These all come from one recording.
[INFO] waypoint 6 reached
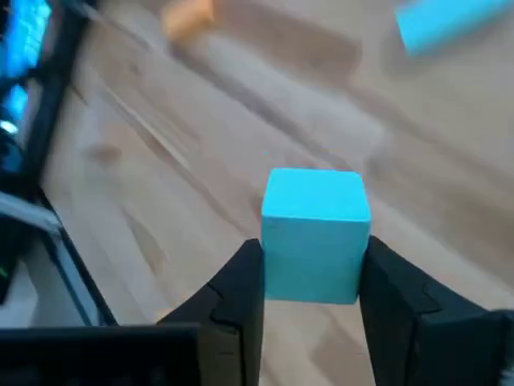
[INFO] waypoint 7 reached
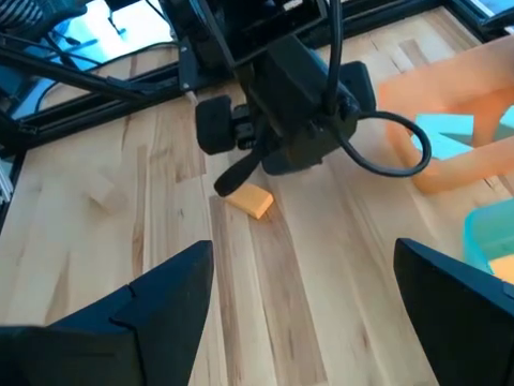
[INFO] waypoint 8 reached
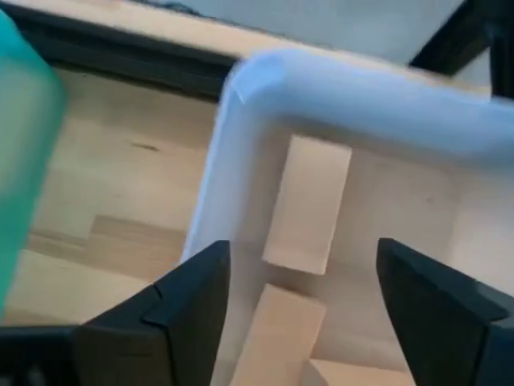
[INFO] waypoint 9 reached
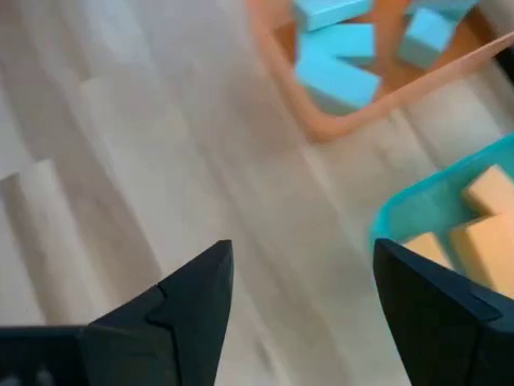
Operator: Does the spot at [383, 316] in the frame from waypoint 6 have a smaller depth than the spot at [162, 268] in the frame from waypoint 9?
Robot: yep
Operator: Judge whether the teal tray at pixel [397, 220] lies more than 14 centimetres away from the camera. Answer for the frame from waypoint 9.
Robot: yep
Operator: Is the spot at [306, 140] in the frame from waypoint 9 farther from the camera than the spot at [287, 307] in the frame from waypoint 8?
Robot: yep
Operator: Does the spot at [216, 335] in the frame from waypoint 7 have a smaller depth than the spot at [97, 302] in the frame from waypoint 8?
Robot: nope
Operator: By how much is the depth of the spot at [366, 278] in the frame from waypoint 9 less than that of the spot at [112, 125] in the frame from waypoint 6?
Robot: 22.2 centimetres
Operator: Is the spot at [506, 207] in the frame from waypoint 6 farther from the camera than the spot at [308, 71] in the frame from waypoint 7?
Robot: nope
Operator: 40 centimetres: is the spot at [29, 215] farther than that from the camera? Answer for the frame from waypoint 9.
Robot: nope
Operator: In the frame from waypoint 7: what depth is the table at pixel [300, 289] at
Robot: 34.3 centimetres
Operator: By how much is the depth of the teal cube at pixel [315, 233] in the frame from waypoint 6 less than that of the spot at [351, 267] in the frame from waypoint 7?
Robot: 25.0 centimetres
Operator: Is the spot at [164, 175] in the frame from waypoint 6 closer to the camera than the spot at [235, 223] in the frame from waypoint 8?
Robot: nope
